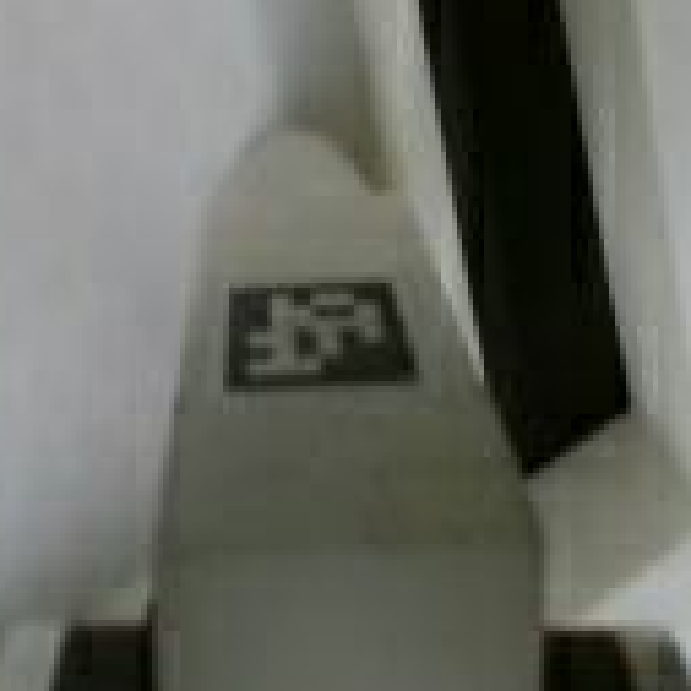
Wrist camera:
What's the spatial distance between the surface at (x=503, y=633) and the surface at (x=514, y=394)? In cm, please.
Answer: 10.6 centimetres.
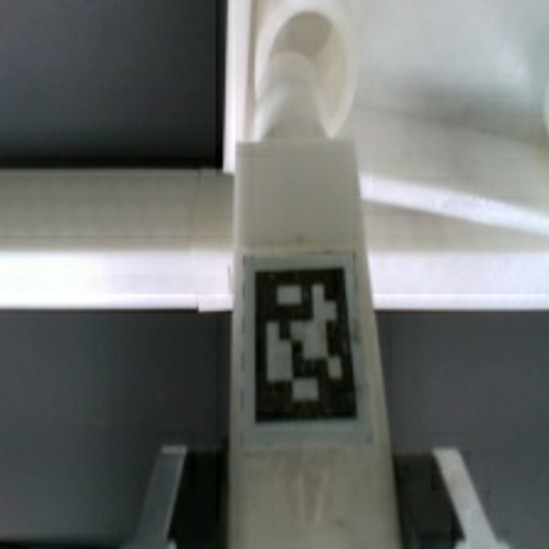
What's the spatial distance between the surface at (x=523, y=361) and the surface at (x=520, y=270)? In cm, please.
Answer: 10.0 centimetres.
